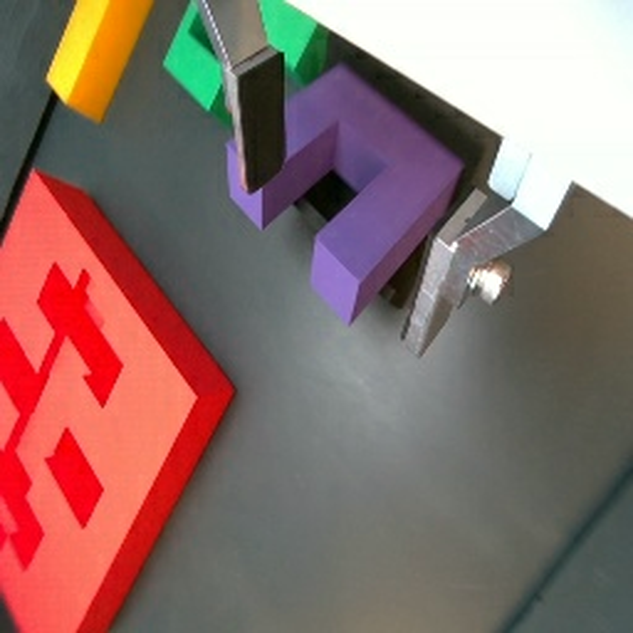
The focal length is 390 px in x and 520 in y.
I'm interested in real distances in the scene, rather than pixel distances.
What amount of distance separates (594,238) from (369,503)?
0.19 metres

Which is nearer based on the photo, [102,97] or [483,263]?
[483,263]

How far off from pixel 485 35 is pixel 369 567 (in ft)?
0.87

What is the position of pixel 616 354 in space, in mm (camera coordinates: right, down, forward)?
(180, 16, 224)

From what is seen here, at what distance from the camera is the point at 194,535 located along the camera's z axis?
32.6 cm

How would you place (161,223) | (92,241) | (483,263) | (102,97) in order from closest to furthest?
1. (483,263)
2. (92,241)
3. (161,223)
4. (102,97)

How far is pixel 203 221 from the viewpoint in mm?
335

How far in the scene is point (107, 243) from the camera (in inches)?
13.27

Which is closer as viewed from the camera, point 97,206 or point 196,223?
point 196,223

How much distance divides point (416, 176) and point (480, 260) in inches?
5.02

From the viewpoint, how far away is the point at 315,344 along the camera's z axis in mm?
293

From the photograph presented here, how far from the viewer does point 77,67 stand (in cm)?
34.9

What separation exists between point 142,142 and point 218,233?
114mm

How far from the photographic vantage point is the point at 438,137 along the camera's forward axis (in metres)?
0.23

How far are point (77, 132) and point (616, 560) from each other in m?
0.51

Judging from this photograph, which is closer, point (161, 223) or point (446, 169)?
point (446, 169)

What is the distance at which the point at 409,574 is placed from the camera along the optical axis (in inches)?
10.29

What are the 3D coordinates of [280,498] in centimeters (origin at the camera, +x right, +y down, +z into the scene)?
(-2.2, 10.4, 29.8)

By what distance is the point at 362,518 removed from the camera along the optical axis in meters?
0.28

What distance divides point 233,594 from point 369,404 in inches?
6.42

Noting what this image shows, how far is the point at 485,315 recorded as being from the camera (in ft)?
0.82

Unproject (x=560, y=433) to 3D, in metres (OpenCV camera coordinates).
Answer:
(0.152, 0.052, 0.233)

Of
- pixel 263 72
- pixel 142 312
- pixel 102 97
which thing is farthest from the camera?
pixel 102 97
